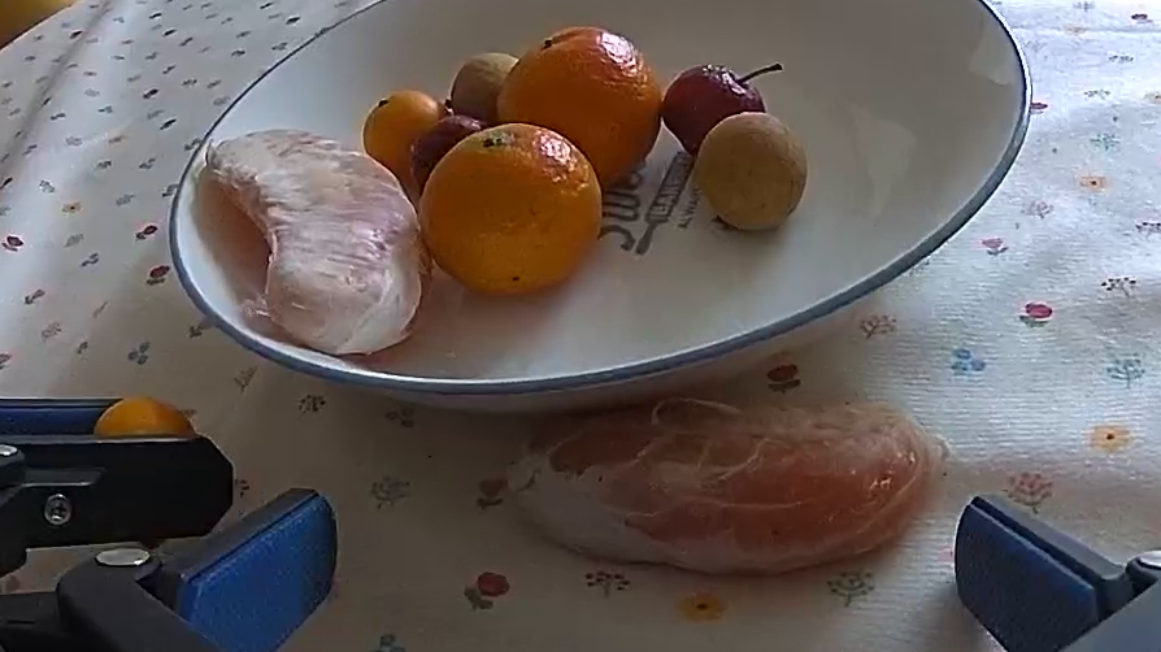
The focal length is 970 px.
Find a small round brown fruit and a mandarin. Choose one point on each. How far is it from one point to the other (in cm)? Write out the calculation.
Small round brown fruit: at (753, 163), depth ≈ 21.5 cm
Mandarin: at (508, 209), depth ≈ 20.3 cm
Gap in the image plane ≈ 5.4 cm
Depth gap = 21.5 − 20.3 = 1.2 cm
Distance = √(gap in the image plane² + depth gap²) = √(5.4² + 1.2²) = 5.5 cm
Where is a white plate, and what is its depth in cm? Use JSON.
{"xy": [905, 98], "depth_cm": 23.3}
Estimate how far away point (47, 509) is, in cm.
12.3
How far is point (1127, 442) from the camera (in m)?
0.160
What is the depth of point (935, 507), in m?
0.161
